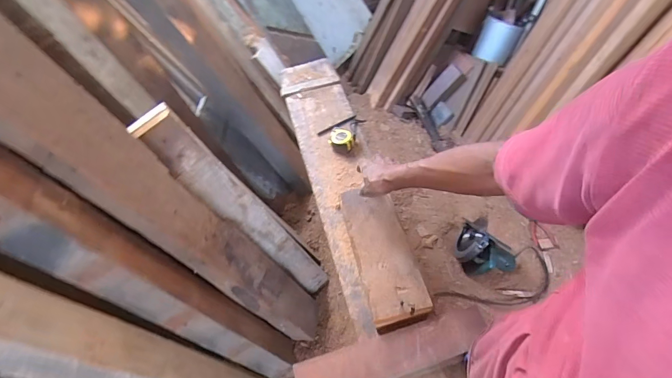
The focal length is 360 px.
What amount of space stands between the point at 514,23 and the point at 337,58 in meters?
0.84

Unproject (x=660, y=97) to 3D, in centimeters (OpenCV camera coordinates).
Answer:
(17.4, -4.9, 19.1)

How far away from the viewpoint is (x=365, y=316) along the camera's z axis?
730 mm

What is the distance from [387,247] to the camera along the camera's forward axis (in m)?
0.75

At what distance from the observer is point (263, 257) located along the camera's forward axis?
977 millimetres

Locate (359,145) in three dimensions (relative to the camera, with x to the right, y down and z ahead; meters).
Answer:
(0.067, -0.123, 1.003)

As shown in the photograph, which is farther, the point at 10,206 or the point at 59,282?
the point at 59,282

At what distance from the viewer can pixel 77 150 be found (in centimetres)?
57.1

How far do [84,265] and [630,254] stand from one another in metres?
0.72

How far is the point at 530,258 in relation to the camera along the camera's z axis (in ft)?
4.49

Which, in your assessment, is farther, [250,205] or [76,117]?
[250,205]

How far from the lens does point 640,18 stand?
114.0 centimetres

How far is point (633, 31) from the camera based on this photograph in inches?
45.75

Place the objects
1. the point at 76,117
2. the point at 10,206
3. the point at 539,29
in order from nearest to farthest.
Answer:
1. the point at 10,206
2. the point at 76,117
3. the point at 539,29

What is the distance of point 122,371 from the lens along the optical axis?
625mm

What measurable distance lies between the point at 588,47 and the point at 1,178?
5.402ft

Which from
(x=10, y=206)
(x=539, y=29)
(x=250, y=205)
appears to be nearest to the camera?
(x=10, y=206)

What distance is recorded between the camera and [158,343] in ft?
2.51

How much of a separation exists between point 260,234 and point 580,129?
86.7 cm

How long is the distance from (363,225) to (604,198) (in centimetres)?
54.7

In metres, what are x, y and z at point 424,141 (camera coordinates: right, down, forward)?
(0.428, -0.228, 1.721)

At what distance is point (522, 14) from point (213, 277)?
1750 mm
